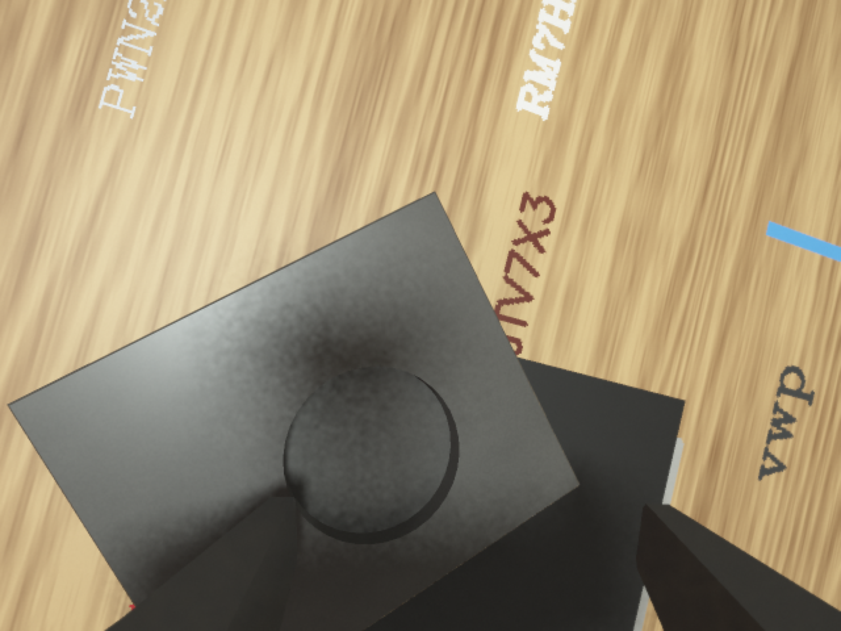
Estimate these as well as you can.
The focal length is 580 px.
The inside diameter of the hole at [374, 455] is 0.05 m.
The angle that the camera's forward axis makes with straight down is 15°.
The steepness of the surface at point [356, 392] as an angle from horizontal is 0°.
